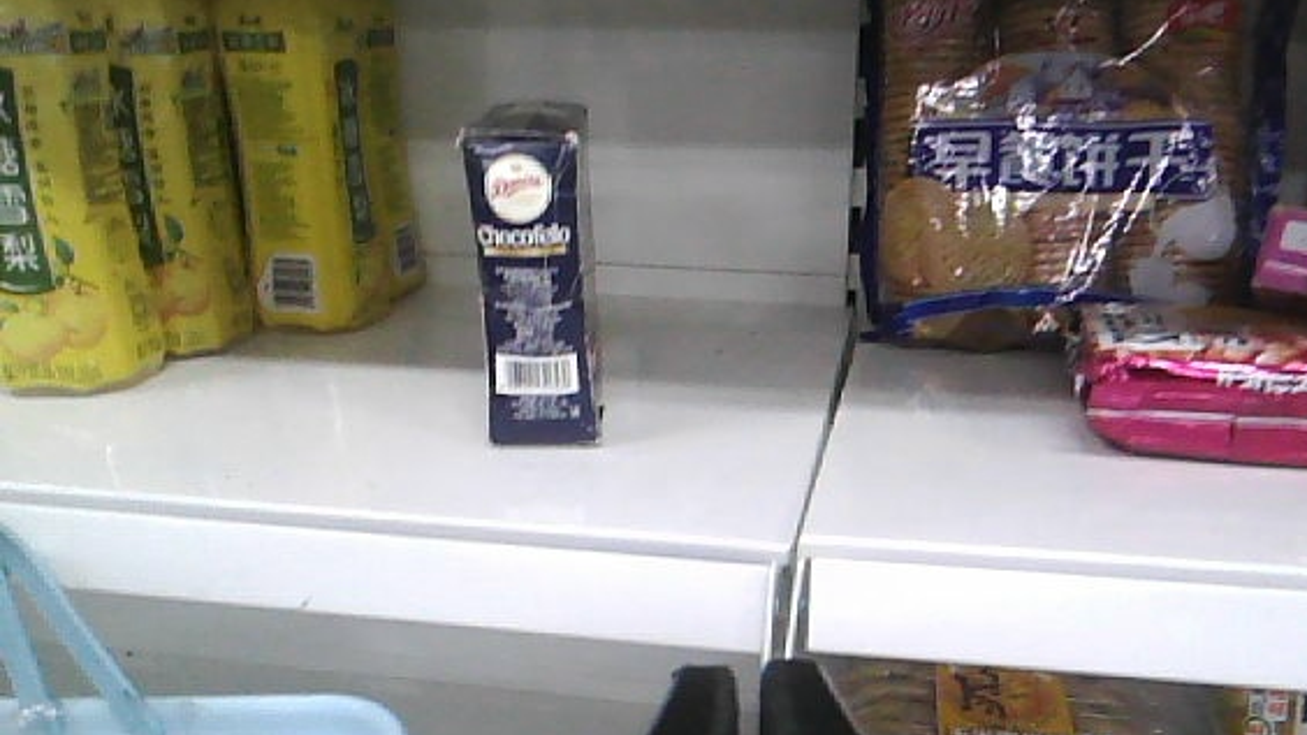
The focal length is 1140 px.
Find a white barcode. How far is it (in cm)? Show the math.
Location: (517, 372)
Endpoints: (494, 374), (578, 374)
Size in the image = 578 - 494 = 84 px
True size ≈ 3.2 cm
Distance = focal length × true size / size in the image = 1140 × 3.2 / 84 = 43.4 cm
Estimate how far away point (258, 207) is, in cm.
58.3
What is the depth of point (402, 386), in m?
0.53
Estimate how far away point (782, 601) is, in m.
0.36
